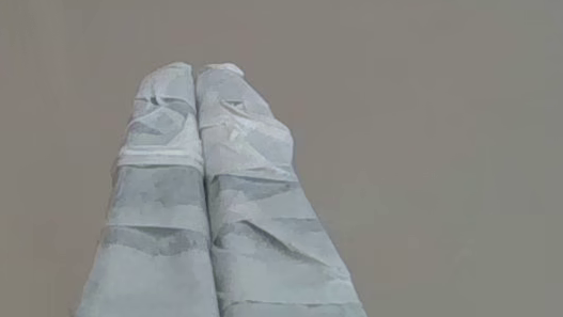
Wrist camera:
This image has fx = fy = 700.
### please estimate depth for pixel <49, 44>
12.6 in or so.

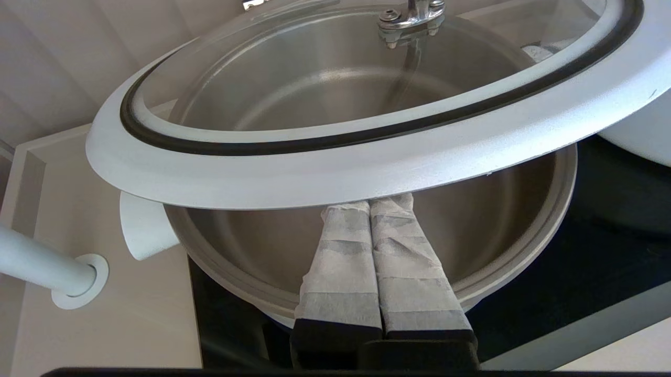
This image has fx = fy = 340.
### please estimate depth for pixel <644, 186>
14.3 in or so.

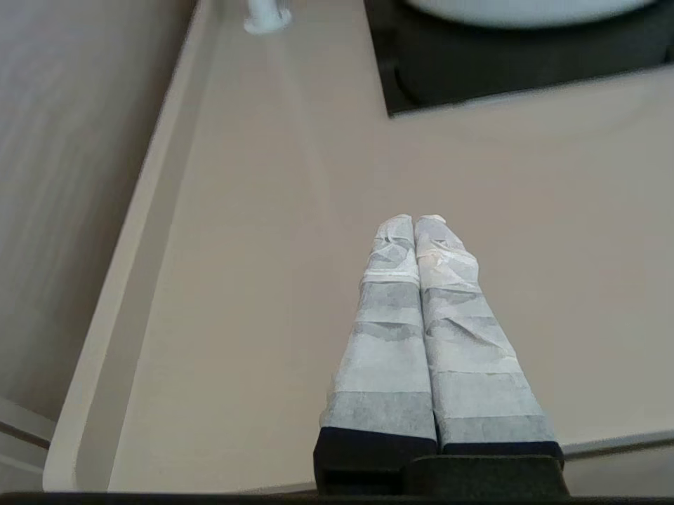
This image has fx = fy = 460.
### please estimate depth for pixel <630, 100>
13.4 in or so.

